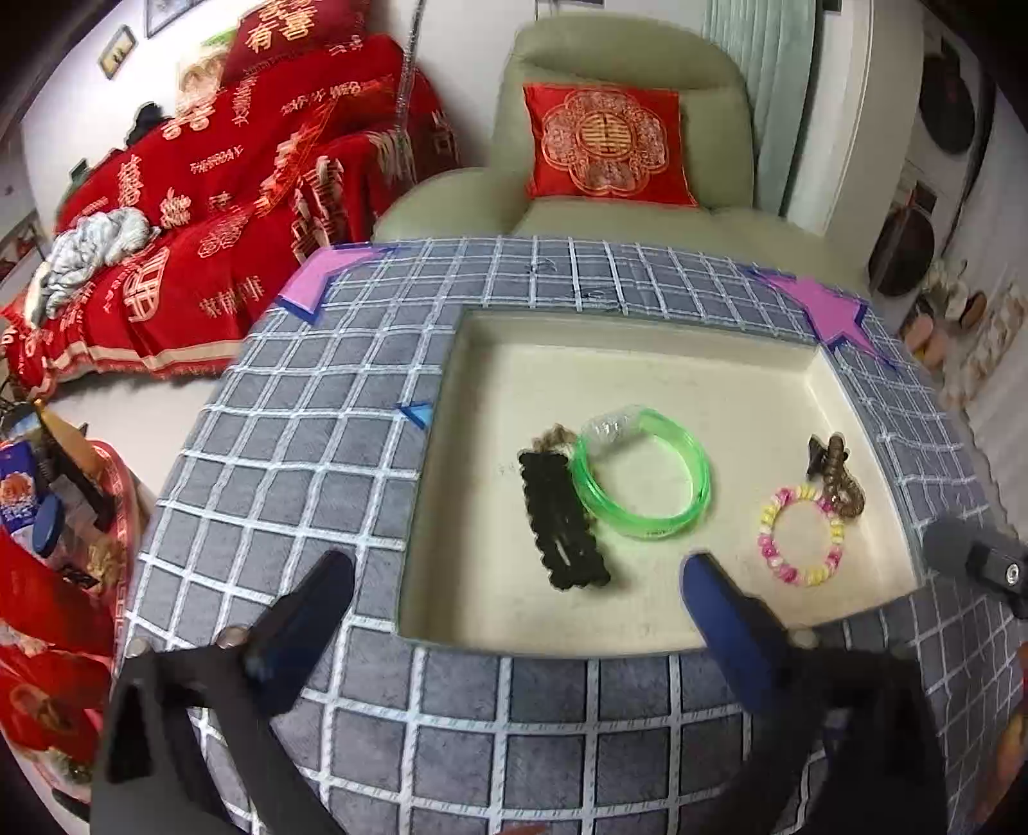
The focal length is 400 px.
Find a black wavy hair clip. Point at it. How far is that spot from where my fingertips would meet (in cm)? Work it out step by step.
Where the fingertips would meet: pixel (517, 542), depth: about 13.1 cm
Black wavy hair clip: pixel (564, 522), depth: about 18.2 cm
Ahead = object depth - fingertip depth = 18.2 - 13.1 = 5.1 cm
Right of the fingertips: about 2.2 cm
Down from the fingertips: about 0.4 cm
Distance = sqrt(ahead^2 + right^2 + down^2) = sqrt(5.1^2 + 2.2^2 + 0.4^2) = 5.6 cm
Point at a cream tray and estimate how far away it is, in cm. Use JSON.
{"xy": [643, 360], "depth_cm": 27.5}
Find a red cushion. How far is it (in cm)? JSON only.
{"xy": [608, 148], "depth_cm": 73.7}
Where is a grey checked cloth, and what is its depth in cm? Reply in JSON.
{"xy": [290, 489], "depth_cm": 21.0}
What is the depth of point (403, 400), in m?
0.253
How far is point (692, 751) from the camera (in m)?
0.127
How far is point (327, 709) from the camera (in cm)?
13.8
